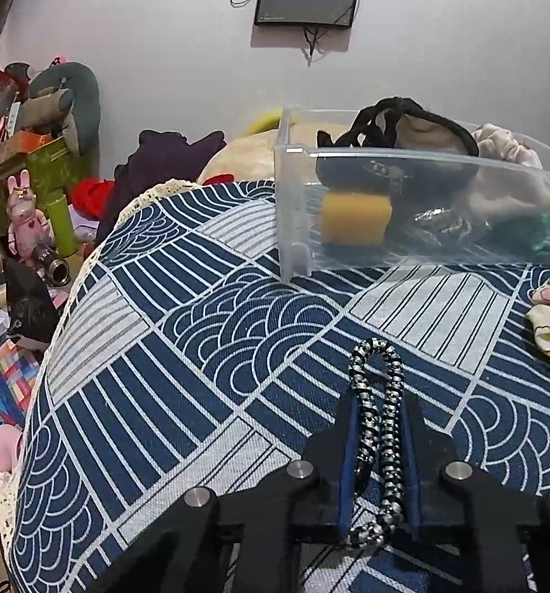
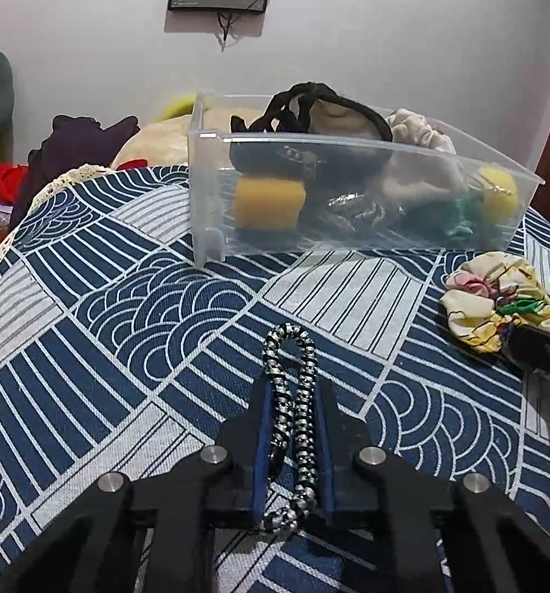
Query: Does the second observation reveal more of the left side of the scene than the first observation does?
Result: No.
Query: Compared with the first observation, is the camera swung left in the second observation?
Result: No.
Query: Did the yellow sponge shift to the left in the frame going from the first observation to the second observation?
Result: Yes.
